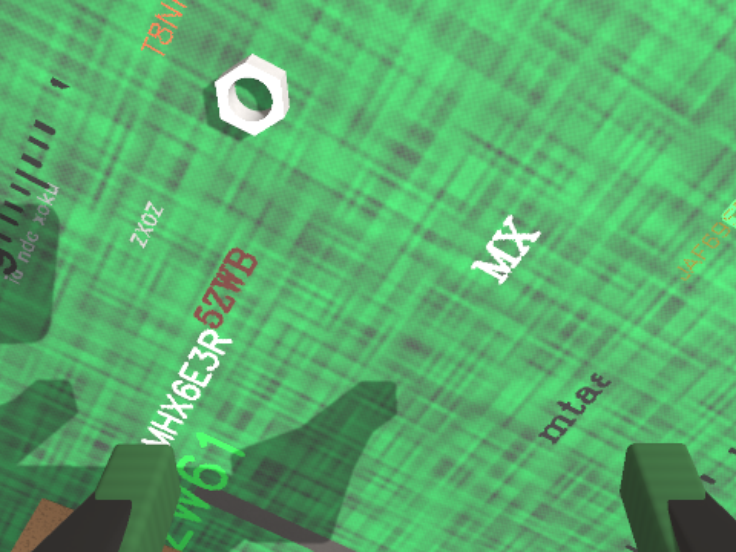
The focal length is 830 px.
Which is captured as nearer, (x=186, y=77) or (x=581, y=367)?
(x=186, y=77)

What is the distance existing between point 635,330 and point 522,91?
0.06m

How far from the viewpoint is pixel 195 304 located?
19.7cm

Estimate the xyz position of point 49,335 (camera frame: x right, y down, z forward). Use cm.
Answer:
(-7.7, 1.4, 20.5)

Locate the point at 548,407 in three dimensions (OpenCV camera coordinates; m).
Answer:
(0.044, 0.032, 0.204)

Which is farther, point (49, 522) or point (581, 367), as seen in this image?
point (49, 522)

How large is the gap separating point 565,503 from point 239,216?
0.11 metres

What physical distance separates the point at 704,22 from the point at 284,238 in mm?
97

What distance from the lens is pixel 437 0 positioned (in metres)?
0.16

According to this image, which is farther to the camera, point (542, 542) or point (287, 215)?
point (542, 542)

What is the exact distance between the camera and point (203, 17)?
0.16 m

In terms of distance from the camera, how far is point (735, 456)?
0.677ft

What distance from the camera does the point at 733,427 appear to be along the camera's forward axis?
202 millimetres

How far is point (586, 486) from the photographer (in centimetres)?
21.5

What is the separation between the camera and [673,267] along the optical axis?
0.597 ft

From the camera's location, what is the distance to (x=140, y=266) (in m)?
0.19

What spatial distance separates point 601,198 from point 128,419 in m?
0.13
